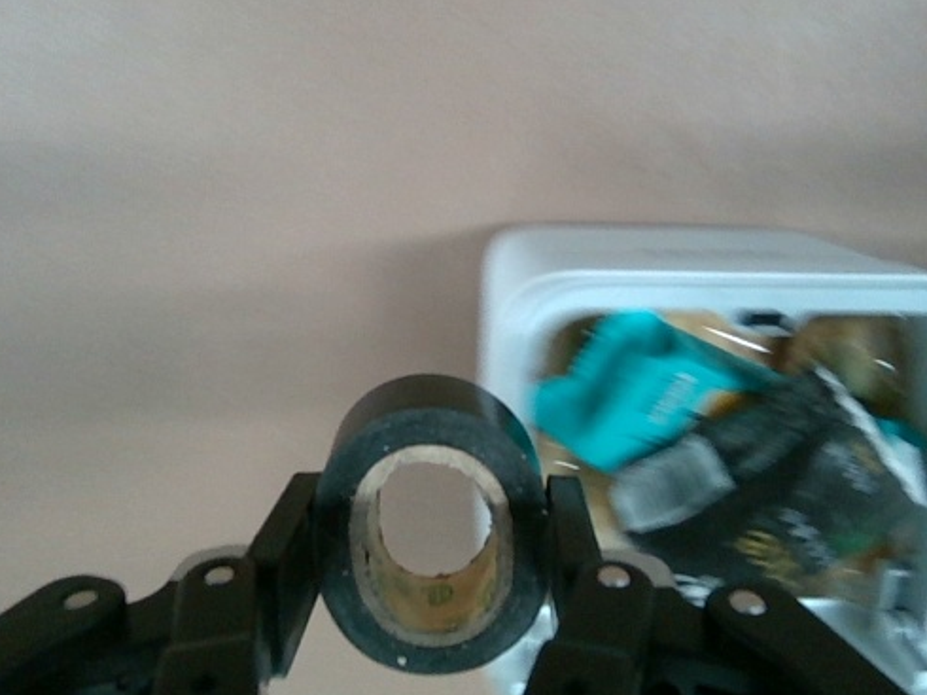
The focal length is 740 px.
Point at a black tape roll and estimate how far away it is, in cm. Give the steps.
Pixel: (447, 622)
Edge pixels: (426, 375), (432, 672)
Apparent size = √((432 − 426)² + (672 − 375)²) = 297 px
True size ≈ 5.7 cm
Depth = focal length × true size / apparent size = 740 × 5.7 / 297 = 14.2 cm
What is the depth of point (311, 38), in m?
0.291
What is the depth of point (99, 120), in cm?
29.4
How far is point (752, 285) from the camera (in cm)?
20.0
